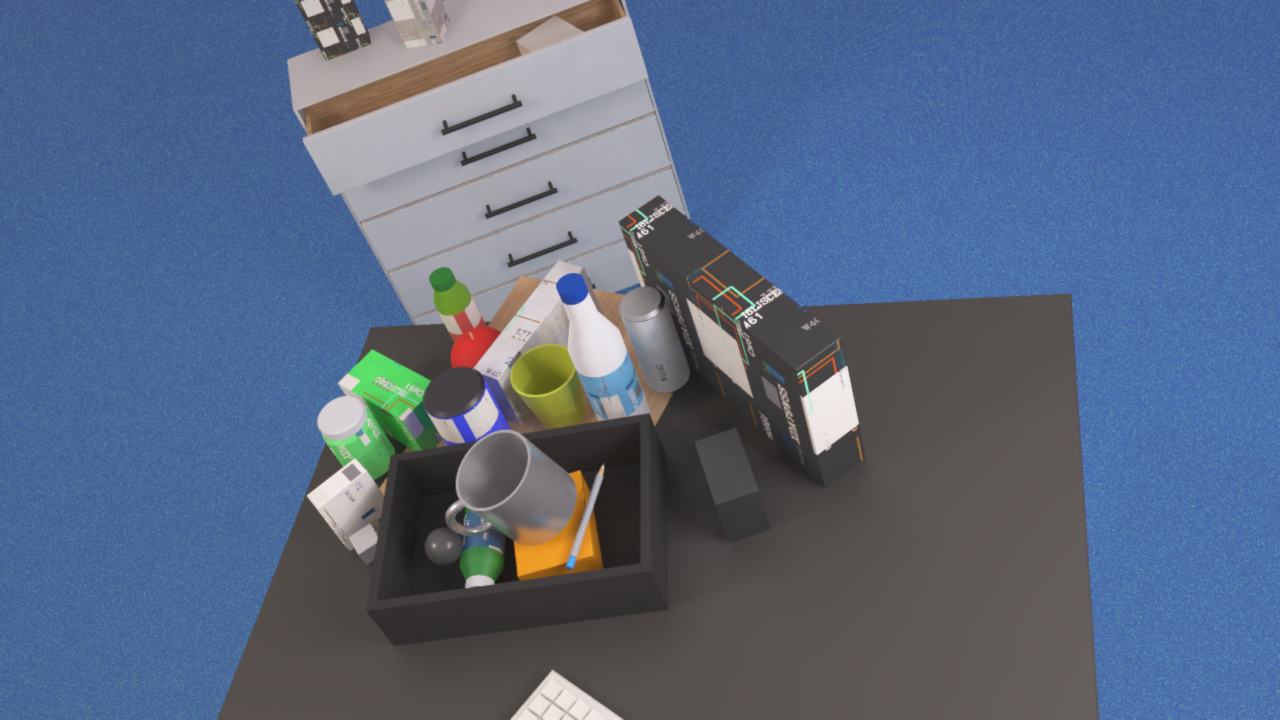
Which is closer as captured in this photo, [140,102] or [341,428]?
[341,428]

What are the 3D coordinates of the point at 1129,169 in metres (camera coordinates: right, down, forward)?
(1.034, -0.403, 2.707)

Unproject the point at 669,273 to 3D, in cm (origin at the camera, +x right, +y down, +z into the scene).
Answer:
(3.2, -9.3, 137.2)

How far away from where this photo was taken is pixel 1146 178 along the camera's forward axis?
2678 millimetres

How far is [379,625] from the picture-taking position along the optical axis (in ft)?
4.36

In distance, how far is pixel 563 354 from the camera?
148.5 cm

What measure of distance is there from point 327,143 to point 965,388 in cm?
135.0

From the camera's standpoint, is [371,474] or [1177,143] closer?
[371,474]

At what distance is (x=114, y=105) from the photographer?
12.945ft

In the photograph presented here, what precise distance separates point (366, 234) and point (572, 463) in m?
1.29

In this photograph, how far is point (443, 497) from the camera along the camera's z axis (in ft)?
4.84

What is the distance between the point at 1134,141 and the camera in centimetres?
275.7

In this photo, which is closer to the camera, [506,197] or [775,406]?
[775,406]

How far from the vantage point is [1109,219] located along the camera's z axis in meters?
2.63

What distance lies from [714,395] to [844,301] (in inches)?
48.91

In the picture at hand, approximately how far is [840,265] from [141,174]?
2.09 metres

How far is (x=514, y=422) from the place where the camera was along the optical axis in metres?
1.53
